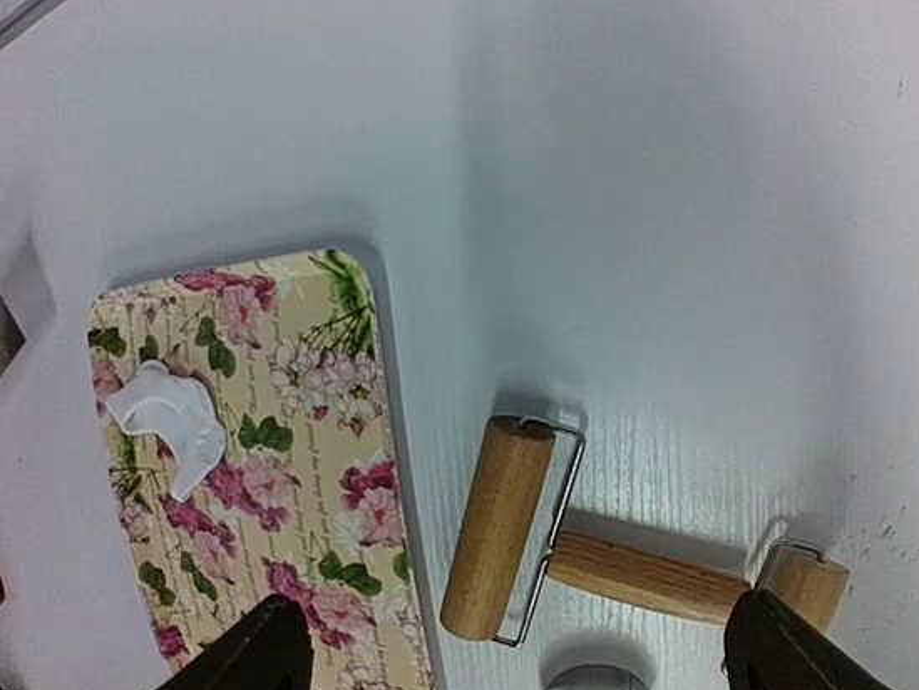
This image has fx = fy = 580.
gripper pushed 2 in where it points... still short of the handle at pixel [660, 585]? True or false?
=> true
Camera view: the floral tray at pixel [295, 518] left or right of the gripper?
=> left
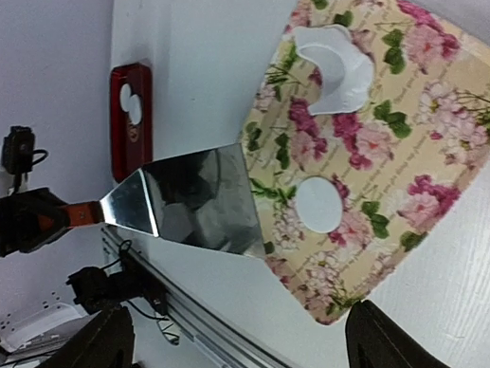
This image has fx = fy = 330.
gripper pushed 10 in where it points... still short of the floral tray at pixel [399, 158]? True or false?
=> false
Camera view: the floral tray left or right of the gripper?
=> right
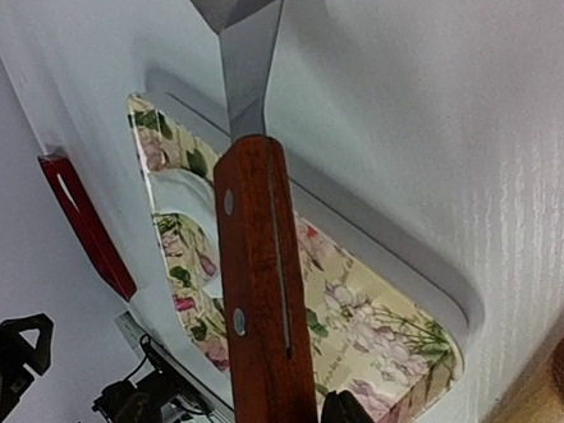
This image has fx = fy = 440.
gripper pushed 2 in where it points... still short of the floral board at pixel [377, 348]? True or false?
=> true
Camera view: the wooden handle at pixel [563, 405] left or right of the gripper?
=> right
